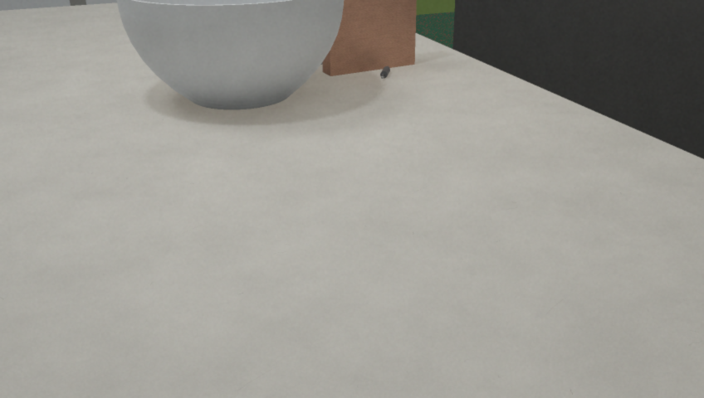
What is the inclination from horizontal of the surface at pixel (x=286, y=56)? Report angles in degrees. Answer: 65 deg
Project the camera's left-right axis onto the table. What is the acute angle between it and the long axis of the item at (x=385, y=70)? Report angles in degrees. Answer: 79 deg
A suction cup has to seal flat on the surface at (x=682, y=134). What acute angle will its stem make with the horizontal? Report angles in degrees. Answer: 0 deg
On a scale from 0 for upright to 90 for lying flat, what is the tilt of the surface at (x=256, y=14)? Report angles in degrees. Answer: 2 deg
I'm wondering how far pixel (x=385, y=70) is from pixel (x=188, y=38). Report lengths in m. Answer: 0.29 meters
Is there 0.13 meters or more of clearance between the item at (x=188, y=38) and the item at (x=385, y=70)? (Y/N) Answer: N
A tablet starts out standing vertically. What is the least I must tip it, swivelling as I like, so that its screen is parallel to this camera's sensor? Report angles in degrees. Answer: 25 deg
